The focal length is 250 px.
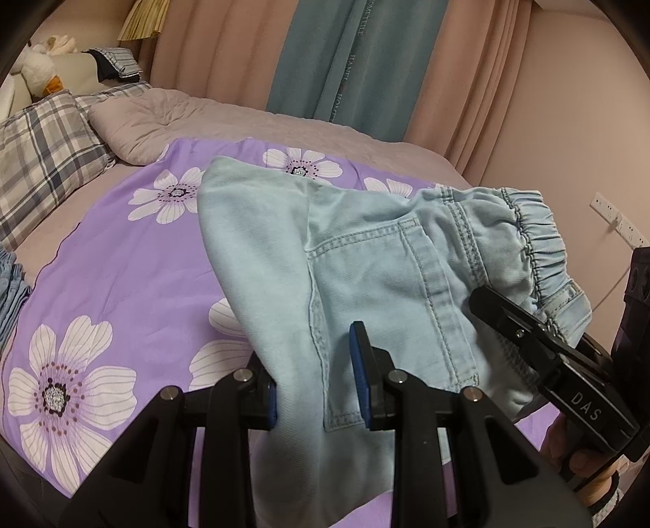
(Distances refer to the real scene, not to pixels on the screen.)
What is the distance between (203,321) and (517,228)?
327 mm

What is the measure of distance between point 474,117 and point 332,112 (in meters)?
0.909

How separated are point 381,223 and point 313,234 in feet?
0.129

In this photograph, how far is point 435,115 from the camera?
1191mm

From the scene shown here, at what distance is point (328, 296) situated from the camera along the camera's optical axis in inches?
4.91

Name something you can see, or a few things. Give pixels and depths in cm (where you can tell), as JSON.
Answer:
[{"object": "sheet", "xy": [121, 252], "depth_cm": 31.1}, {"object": "pants", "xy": [365, 260], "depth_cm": 13.1}, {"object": "waistband", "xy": [540, 243]}]

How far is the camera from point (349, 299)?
0.125 m

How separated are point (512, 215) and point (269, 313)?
14.7cm

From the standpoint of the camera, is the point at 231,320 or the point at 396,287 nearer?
the point at 396,287

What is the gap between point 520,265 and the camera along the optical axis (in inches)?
4.41

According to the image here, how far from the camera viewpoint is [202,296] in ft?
1.006

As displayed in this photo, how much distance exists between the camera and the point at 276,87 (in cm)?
107.2

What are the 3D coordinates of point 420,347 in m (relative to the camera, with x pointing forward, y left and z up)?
(0.117, -0.049, -0.042)

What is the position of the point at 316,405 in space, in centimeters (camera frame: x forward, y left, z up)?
(8.6, 0.4, -5.5)

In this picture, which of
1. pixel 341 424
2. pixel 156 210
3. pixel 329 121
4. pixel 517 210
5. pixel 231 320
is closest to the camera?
pixel 341 424

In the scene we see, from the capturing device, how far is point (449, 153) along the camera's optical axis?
53.68 inches

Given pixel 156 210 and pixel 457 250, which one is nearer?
pixel 457 250

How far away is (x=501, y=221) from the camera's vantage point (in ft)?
0.400
